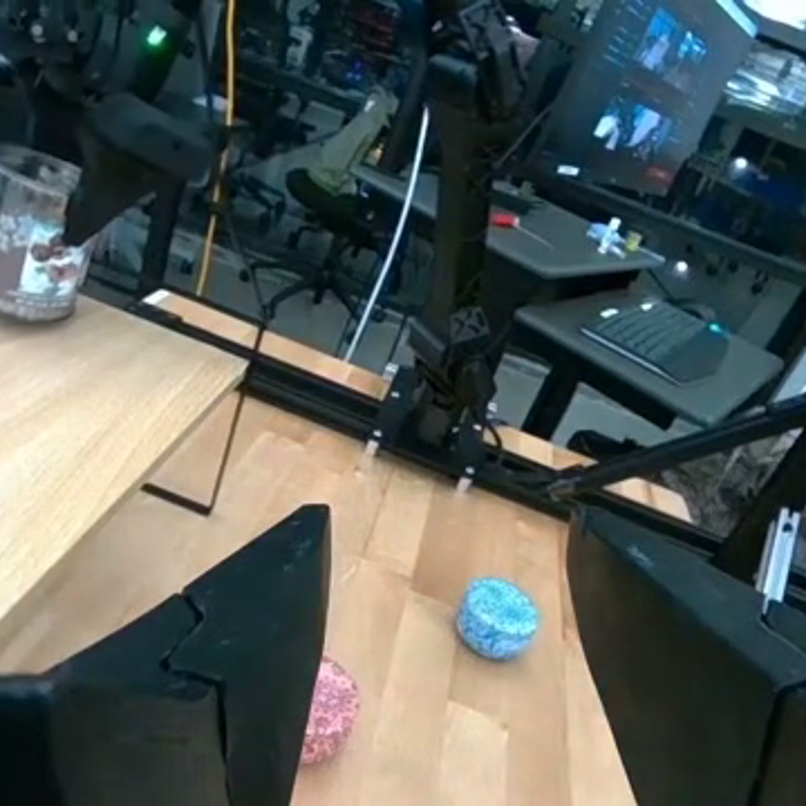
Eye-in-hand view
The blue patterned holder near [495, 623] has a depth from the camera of 55.8 centimetres.
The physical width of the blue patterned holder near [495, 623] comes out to 6.0 centimetres.
